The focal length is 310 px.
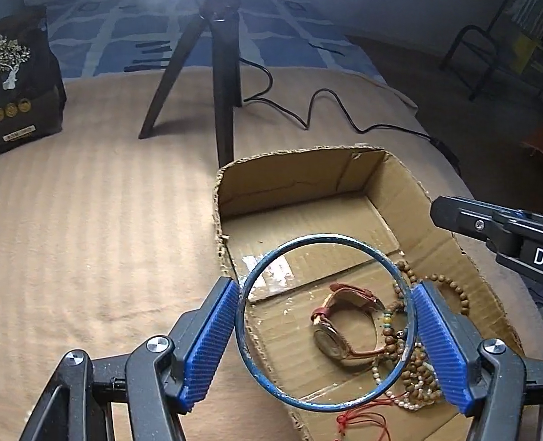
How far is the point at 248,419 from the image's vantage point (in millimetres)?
179

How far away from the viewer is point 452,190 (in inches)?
14.06

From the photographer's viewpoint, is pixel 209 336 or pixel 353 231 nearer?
pixel 209 336

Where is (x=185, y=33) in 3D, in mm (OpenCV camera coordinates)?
(-83, -161, 228)

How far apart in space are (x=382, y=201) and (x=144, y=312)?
237 millimetres

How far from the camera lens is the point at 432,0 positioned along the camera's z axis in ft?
4.227

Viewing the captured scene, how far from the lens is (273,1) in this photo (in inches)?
28.13

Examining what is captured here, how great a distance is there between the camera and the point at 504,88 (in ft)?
5.561

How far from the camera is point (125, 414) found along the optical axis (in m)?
0.164

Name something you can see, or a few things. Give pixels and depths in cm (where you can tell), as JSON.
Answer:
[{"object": "watch", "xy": [340, 329]}, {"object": "beads", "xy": [415, 369], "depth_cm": 19.7}, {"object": "blue bangle", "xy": [326, 239]}, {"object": "cardboard box", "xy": [292, 174], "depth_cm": 25.7}]

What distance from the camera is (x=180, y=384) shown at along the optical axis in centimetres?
7.1

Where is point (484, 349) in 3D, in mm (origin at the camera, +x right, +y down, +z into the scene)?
(56, 37, 64)

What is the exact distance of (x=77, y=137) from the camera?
0.293m

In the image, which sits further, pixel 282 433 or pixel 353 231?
pixel 353 231

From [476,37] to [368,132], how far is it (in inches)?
66.67

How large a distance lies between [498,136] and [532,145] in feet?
0.658

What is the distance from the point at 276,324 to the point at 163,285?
0.092 meters

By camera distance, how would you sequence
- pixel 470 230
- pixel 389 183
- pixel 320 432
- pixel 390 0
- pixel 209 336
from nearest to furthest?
pixel 209 336
pixel 470 230
pixel 320 432
pixel 389 183
pixel 390 0
